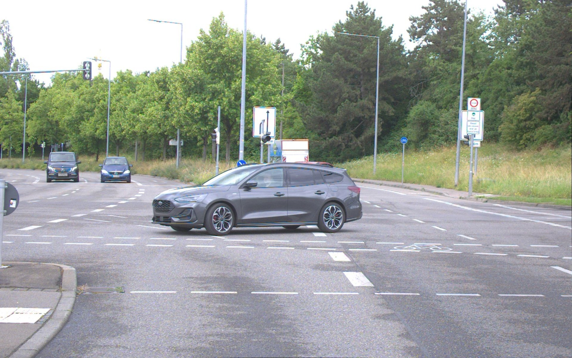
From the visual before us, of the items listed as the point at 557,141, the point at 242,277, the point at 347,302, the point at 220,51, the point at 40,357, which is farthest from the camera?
the point at 557,141

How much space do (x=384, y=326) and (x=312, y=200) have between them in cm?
1193

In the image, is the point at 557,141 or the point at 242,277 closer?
the point at 242,277

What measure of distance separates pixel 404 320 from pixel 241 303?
1982 mm

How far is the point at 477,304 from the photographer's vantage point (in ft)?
35.6

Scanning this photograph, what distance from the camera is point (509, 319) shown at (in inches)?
390

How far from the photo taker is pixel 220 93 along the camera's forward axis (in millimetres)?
62719

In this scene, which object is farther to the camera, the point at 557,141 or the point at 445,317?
the point at 557,141

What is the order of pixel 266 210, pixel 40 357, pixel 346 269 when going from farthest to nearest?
pixel 266 210 → pixel 346 269 → pixel 40 357

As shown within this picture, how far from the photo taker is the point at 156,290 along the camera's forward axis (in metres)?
11.7

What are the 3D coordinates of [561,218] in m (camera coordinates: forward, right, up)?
(29.45, 7.99, -1.23)

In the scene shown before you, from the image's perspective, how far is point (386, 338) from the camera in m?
8.77

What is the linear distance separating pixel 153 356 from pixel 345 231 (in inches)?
549

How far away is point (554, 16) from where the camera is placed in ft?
255

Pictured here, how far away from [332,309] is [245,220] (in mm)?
10169

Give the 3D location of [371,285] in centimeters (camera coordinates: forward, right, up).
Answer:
(1224, 105, -131)

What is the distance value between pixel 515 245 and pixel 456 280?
6372 mm

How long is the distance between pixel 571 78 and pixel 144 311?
65.4 metres

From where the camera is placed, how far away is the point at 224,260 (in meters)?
15.2

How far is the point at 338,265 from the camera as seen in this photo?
14539 mm

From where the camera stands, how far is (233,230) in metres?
20.2

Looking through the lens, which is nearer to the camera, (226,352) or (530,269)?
(226,352)

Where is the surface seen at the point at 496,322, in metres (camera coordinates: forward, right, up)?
(9.74, 2.02, -1.39)
